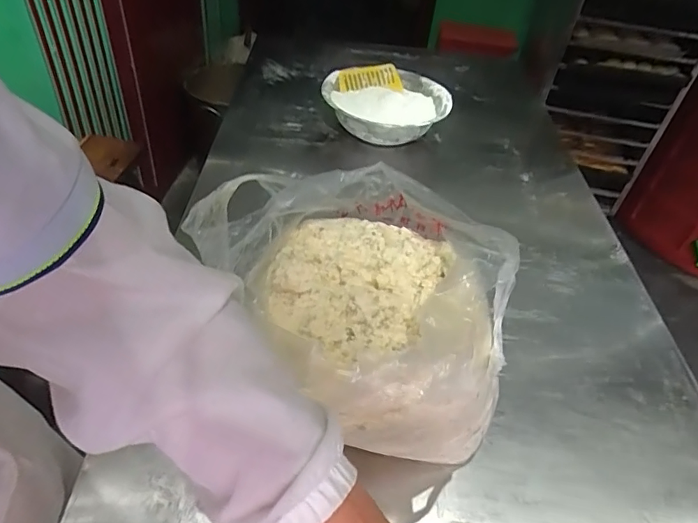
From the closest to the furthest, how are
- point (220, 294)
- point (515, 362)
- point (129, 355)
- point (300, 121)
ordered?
point (129, 355) < point (220, 294) < point (515, 362) < point (300, 121)

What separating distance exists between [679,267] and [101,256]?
2.424 meters

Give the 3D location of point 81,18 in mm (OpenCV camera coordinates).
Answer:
(-730, -662, 1368)

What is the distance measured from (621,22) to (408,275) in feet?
6.105

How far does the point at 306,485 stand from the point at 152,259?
15.0 cm

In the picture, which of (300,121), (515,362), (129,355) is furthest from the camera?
(300,121)

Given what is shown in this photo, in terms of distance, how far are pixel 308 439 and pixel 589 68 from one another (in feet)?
7.020

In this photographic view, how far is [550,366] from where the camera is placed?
72.6cm

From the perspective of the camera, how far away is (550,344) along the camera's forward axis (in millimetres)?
747

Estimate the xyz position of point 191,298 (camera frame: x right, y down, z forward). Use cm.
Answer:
(-8.7, 2.0, 27.9)

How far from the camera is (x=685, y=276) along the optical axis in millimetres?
2118

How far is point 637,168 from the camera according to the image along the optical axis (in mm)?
2108

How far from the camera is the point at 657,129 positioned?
79.14 inches

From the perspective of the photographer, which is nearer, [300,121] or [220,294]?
[220,294]

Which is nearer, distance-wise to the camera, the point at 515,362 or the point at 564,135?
the point at 515,362

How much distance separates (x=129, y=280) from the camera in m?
0.258

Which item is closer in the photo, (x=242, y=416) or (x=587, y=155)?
(x=242, y=416)

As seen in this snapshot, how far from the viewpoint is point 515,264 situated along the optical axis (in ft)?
1.646

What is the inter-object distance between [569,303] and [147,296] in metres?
0.727

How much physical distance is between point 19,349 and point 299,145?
90.8 centimetres

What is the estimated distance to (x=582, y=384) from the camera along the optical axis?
2.339 ft

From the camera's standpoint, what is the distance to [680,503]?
59.1 centimetres

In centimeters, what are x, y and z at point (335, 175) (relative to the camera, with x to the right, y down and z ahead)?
(-1.6, -10.4, 60.6)
